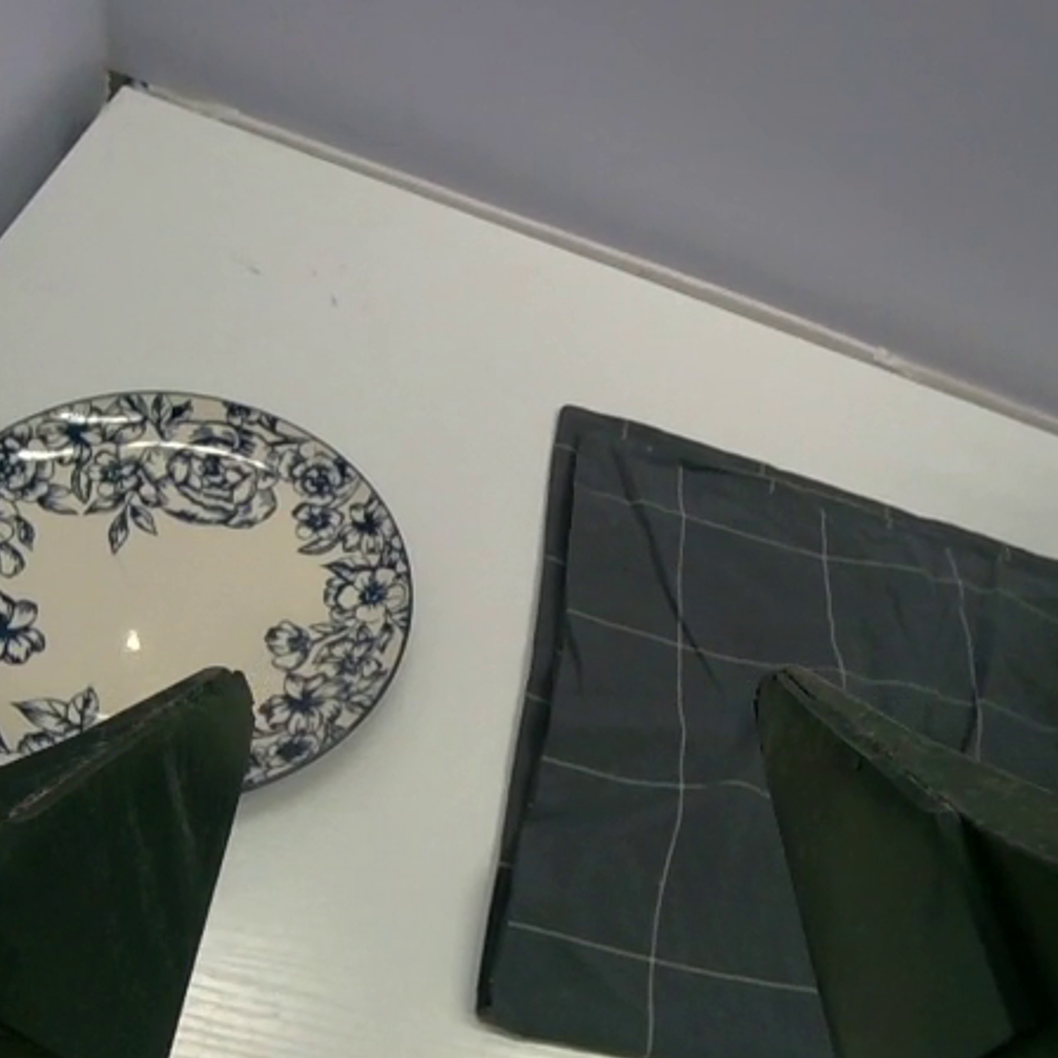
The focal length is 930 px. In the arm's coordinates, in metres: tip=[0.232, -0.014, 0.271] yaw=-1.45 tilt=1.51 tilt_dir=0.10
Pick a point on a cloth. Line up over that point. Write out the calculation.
Cloth: pixel (704, 567)
Spot straight below the gripper: (317, 1000)
Offset right in the picture ≈ 0.189 m
Offset up in the picture ≈ 0.243 m
Picture right, in the arm's axes = (cos(yaw), sin(yaw)) = (cos(-1.45), sin(-1.45)) = (0.121, -0.993)
Picture up, in the arm's axes = (-sin(yaw), cos(yaw)) = (0.993, 0.121)
Move = offset right · picture right + offset up · picture up = 0.189 · (0.121, -0.993) + 0.243 · (0.993, 0.121) = (0.264, -0.158) m
New position = tip + move = (0.232, -0.014) + (0.264, -0.158) = (0.496, -0.172) m
Length of the move = √(0.264² + (-0.158)²) = 0.308 m
Lined up to begin with (within 0.02 m)? 0.308 ≥ 0.02, so no
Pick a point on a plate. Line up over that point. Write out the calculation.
Plate: pixel (133, 541)
Spot straight below the gripper: (317, 1000)
Offset right in the picture ≈ -0.113 m
Offset up in the picture ≈ 0.194 m
Picture right, in the arm's axes = (cos(yaw), sin(yaw)) = (cos(-1.45), sin(-1.45)) = (0.121, -0.993)
Picture up, in the arm's axes = (-sin(yaw), cos(yaw)) = (0.993, 0.121)
Move = offset right · picture right + offset up · picture up = -0.113 · (0.121, -0.993) + 0.194 · (0.993, 0.121) = (0.179, 0.136) m
New position = tip + move = (0.232, -0.014) + (0.179, 0.136) = (0.411, 0.122) m
Length of the move = √(0.179² + 0.136²) = 0.225 m
Lined up to begin with (within 0.02 m)? 0.225 ≥ 0.02, so no
